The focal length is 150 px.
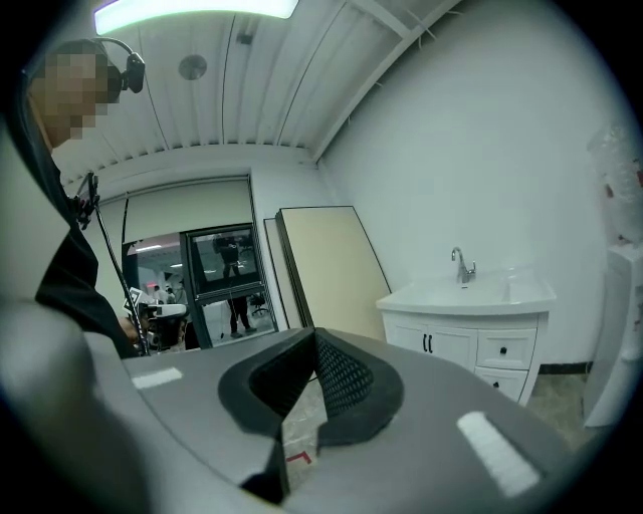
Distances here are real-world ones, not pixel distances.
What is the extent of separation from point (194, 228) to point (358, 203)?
2030mm

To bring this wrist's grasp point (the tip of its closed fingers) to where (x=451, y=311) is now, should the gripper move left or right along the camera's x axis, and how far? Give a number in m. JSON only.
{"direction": "right", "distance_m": 0.681}

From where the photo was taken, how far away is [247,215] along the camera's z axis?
188.3cm

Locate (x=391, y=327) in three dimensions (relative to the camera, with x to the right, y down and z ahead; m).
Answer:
(0.545, 0.548, 0.994)

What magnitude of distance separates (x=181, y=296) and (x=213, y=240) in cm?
78.6

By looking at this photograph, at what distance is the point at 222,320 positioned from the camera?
5.236 ft

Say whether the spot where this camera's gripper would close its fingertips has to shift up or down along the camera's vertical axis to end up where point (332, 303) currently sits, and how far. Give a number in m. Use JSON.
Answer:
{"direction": "down", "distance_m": 0.371}

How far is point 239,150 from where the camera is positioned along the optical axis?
1.69m

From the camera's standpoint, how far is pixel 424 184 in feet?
3.40

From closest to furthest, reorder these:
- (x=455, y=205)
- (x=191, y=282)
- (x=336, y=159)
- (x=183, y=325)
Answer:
(x=183, y=325)
(x=455, y=205)
(x=191, y=282)
(x=336, y=159)

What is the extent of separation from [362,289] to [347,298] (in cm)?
19.5

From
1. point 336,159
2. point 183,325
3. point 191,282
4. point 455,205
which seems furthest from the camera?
point 336,159

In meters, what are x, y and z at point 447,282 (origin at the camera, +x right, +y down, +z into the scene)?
(1.028, 0.230, 0.978)

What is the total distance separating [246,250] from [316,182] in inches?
55.26

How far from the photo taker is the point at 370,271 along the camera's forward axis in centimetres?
151.9

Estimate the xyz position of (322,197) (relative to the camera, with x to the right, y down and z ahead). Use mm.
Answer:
(67, -814, 2119)

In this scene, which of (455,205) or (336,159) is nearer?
(455,205)

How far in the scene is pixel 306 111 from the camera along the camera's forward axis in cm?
145.5

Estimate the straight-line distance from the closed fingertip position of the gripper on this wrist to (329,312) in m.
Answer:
1.19

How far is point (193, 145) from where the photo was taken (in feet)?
4.50

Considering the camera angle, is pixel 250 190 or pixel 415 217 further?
pixel 250 190

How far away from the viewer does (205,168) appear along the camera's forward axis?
1517 mm

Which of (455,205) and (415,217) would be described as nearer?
(455,205)

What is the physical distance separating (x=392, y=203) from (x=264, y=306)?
1903mm

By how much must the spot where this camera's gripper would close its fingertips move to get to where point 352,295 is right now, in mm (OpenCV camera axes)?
(323, 330, 1231)

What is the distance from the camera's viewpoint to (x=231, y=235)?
1787 millimetres

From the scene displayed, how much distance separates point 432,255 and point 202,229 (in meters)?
2.46
